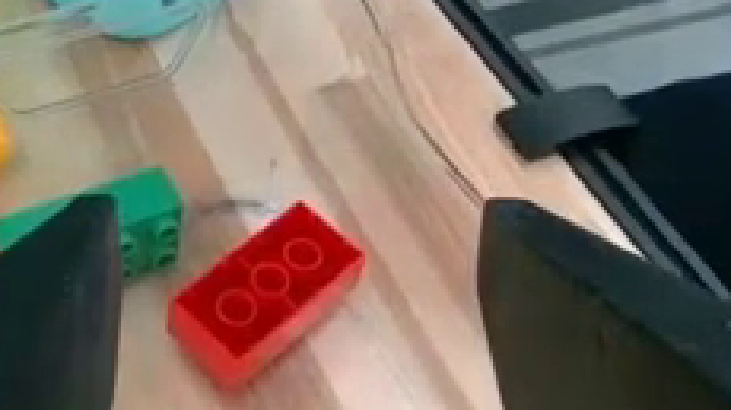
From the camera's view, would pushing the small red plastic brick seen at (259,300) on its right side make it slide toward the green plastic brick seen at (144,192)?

Yes

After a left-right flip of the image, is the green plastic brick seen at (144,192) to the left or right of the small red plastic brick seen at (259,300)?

Right

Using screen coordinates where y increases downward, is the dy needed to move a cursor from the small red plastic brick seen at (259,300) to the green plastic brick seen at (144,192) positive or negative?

Negative

